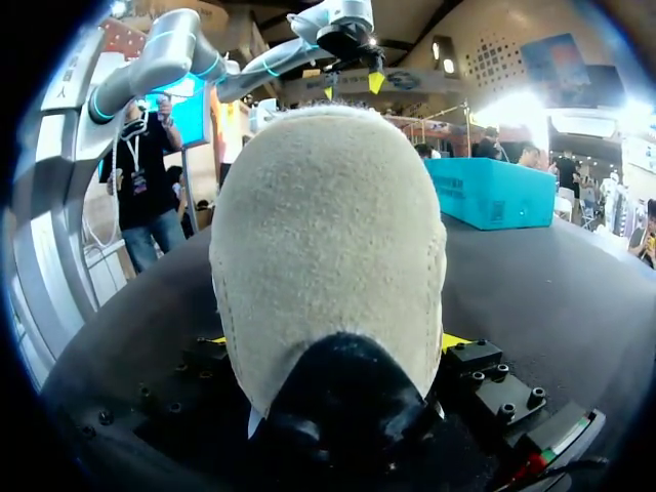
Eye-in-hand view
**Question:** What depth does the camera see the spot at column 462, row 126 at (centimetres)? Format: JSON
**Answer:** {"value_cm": 455.7}

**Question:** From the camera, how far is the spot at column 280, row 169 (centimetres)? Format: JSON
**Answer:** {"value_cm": 4.9}

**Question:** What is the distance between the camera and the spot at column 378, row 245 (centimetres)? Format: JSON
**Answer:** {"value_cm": 5.2}

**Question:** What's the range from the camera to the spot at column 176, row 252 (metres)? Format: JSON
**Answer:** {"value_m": 0.344}

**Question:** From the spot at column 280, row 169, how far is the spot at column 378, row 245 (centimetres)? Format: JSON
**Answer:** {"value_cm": 3.1}

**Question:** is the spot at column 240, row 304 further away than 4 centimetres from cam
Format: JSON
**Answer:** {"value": true}

